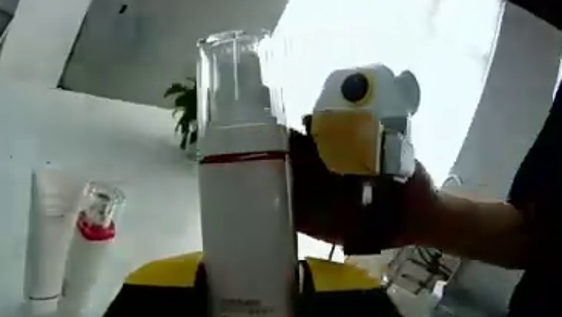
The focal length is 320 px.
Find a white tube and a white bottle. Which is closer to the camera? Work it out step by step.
White tube: pixel (57, 188), depth ~ 24.0 cm
White bottle: pixel (244, 185), depth ~ 10.1 cm
Comparison: 10.1 < 24.0
Closer to the camera: white bottle
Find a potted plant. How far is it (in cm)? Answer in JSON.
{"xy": [183, 90], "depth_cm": 112.6}
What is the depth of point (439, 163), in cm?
207.0
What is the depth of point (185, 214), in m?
0.674
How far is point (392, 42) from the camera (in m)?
2.319
